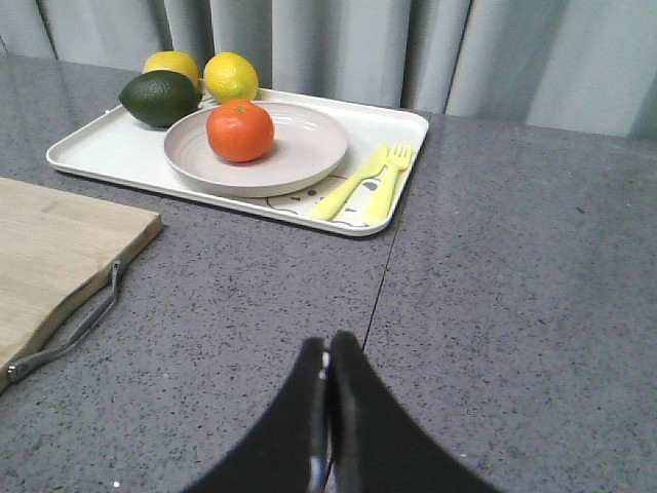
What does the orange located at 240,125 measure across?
~70 mm
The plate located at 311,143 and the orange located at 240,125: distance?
~101 mm
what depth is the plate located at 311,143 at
~590 mm
